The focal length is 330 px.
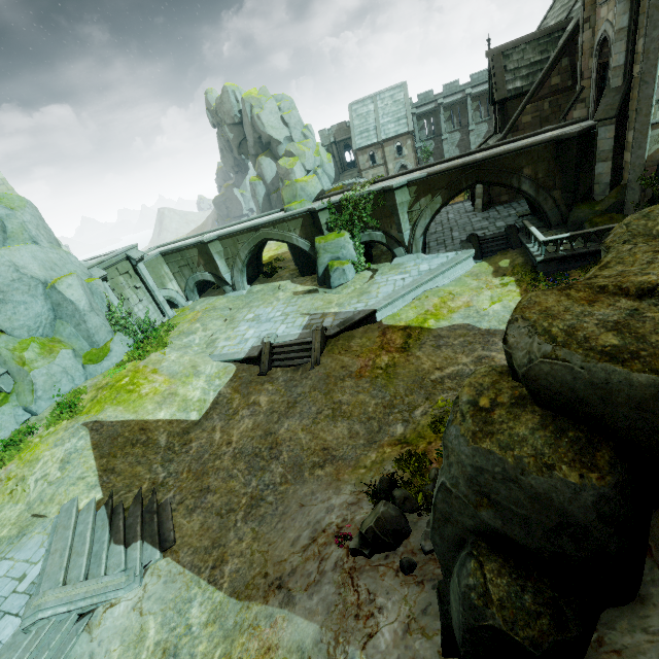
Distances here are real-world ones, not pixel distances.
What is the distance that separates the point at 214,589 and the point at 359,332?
1192 cm

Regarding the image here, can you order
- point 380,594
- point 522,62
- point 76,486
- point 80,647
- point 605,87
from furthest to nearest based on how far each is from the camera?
point 522,62 > point 605,87 > point 76,486 > point 80,647 > point 380,594

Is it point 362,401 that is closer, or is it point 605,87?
point 362,401

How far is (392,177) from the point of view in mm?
23266

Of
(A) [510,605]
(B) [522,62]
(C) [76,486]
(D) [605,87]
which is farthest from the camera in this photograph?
(B) [522,62]

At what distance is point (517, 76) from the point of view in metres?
23.0

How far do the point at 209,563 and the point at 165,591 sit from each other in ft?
4.11

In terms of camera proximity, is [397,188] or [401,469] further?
[397,188]

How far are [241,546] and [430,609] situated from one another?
253 inches

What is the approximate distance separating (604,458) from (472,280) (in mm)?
17941

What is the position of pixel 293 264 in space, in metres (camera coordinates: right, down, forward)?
(-3.26, -6.01, 30.27)

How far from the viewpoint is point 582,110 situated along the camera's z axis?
19.2 metres

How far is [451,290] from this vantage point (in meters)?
18.9

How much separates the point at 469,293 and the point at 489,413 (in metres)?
16.1

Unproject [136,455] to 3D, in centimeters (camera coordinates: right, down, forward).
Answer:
(-804, 525, 1373)

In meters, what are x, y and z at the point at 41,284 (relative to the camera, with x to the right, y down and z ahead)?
(-15.26, -2.37, 17.47)

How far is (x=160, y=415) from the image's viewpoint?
15.3 meters

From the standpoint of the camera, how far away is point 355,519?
8.77 metres

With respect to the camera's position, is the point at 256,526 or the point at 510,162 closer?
the point at 256,526

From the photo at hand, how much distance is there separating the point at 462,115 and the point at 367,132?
13.8 meters

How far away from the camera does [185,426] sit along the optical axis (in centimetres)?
1508

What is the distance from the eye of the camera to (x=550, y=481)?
2930mm

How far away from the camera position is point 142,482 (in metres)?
12.7
